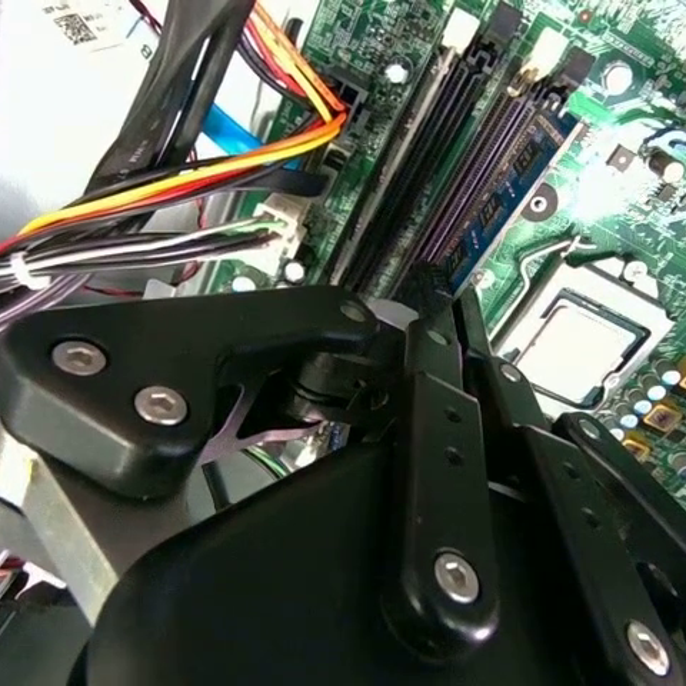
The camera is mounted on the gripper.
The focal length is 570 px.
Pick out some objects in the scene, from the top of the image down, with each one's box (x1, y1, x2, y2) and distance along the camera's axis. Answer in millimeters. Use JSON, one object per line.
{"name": "blue cable", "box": [203, 104, 263, 154], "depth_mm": 129}
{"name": "blue RAM stick", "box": [444, 113, 579, 294], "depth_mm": 151}

